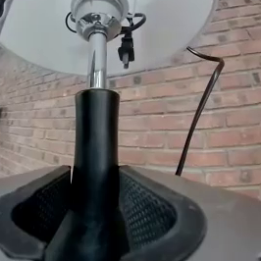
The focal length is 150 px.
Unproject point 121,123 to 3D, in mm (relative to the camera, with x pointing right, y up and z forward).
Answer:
(-35, 28, 582)

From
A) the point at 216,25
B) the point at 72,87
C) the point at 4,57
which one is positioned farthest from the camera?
the point at 4,57

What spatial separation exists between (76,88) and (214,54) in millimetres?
630

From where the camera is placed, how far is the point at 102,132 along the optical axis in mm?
103

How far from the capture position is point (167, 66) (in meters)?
0.546

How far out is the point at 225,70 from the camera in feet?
1.538

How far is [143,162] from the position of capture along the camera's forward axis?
53.1cm

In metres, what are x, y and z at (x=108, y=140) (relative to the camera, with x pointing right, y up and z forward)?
(-0.015, -0.007, 0.105)

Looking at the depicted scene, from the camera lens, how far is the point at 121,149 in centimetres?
56.7

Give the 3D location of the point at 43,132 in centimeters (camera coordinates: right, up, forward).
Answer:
(-47.2, -3.2, 73.4)

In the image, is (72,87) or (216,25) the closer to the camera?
(216,25)

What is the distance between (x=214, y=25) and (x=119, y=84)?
469 mm

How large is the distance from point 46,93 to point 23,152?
1.326 feet

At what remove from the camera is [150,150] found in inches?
20.87

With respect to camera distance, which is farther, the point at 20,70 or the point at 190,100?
the point at 20,70

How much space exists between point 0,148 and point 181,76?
129.3cm

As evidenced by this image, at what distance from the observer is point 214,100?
47.5 cm

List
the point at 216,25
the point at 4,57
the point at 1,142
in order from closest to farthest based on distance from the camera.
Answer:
the point at 216,25 → the point at 1,142 → the point at 4,57

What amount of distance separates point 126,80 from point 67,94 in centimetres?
33.7

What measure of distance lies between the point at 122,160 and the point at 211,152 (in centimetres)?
29.7

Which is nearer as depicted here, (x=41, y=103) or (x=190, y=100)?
(x=190, y=100)

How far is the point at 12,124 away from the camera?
0.885 m

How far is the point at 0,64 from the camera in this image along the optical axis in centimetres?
127.8
